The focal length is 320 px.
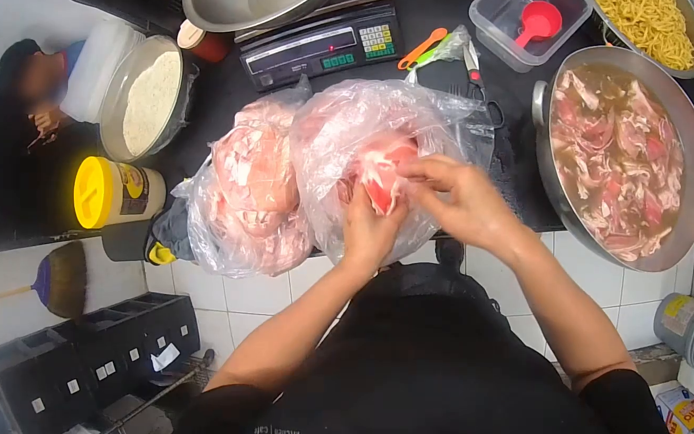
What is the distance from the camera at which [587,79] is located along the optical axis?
42.3 centimetres

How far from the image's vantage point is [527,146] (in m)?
0.56

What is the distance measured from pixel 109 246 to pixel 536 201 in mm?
1202

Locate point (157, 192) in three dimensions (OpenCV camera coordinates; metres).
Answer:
(-0.497, -0.071, 0.741)

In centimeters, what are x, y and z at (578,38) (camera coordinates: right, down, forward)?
(49.0, -40.7, 49.2)

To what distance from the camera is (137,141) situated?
30.22 inches

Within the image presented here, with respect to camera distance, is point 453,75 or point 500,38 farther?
point 453,75

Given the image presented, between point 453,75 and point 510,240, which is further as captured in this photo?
point 453,75

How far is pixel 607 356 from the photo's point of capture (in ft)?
0.76

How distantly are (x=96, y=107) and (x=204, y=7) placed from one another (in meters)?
0.48

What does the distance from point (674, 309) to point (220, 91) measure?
2.04m

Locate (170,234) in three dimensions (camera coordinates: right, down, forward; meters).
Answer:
(-0.447, 0.037, 0.729)

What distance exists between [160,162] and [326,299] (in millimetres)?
669

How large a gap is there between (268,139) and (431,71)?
1.127ft

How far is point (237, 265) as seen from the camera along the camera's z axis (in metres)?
0.54

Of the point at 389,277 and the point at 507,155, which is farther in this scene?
the point at 507,155

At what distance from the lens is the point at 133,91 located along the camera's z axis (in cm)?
76.7

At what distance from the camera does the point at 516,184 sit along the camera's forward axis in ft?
1.89

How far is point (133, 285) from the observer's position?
174.1 cm

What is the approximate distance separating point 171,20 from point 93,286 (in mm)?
1502

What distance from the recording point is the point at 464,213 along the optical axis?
0.28 m
